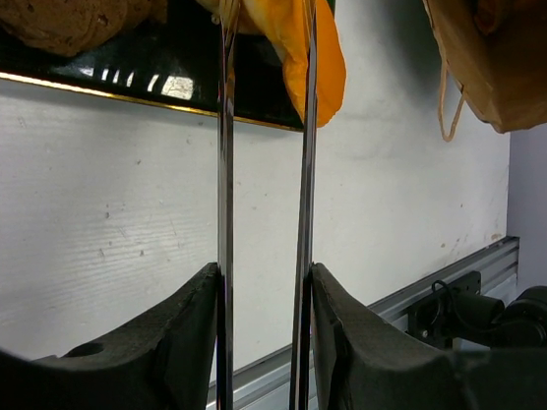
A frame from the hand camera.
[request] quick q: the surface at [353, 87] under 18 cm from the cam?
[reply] no
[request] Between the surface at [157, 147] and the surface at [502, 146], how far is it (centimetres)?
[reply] The straight-line distance between the surface at [502, 146] and the surface at [157, 147] is 60.6 cm.
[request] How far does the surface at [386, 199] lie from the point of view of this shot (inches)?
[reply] Relative to the camera, the surface at [386, 199] sits at a depth of 16.3 in.
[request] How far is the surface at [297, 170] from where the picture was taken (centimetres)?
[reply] Seen from the camera, the surface at [297, 170] lies at a depth of 32.5 cm.
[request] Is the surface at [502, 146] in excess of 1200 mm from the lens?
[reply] no
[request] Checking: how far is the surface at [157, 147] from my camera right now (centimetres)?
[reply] The range from the camera to the surface at [157, 147] is 24.4 cm.
